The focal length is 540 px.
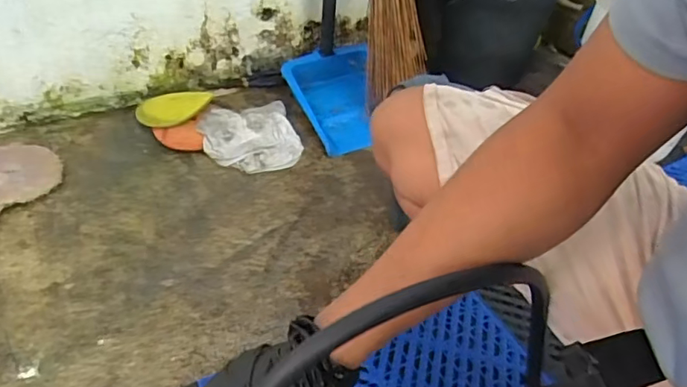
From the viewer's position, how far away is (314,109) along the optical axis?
3.502ft

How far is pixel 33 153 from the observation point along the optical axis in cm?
91.6

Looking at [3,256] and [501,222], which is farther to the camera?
[3,256]

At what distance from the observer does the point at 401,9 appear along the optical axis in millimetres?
999

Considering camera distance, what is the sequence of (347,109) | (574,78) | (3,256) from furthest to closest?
(347,109) > (3,256) > (574,78)

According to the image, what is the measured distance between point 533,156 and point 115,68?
2.851ft

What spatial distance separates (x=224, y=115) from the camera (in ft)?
3.29

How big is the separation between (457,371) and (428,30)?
0.73m

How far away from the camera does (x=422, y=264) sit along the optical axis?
367 millimetres

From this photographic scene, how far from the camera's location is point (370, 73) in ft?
3.38

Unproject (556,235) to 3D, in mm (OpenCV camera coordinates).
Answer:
(143, 28, 364)

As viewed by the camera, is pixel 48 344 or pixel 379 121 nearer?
pixel 379 121

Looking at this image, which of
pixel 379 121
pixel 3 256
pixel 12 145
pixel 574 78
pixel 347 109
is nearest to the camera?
pixel 574 78

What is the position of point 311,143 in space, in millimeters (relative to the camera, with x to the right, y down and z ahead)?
(-60, -94, 1013)

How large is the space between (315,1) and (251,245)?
56.7 centimetres

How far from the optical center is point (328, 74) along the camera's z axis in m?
1.15

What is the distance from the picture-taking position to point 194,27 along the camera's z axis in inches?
39.84

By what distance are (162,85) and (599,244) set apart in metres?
0.87

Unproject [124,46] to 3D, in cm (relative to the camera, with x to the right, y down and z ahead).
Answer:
(-40.0, -26.8, 97.4)

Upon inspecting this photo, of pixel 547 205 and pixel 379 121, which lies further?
pixel 379 121

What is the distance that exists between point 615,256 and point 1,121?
992 mm

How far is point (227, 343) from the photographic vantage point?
70.6cm

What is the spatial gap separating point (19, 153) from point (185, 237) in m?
0.34
